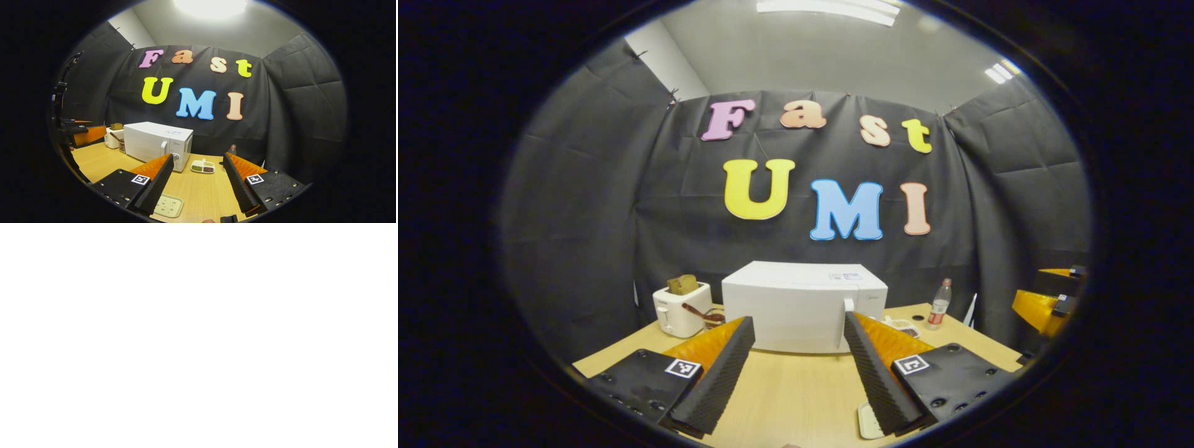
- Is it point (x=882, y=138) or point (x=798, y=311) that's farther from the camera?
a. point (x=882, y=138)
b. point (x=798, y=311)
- a.
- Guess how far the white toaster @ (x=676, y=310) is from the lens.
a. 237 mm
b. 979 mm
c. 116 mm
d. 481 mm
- d.
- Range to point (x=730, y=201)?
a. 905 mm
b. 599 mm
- a.
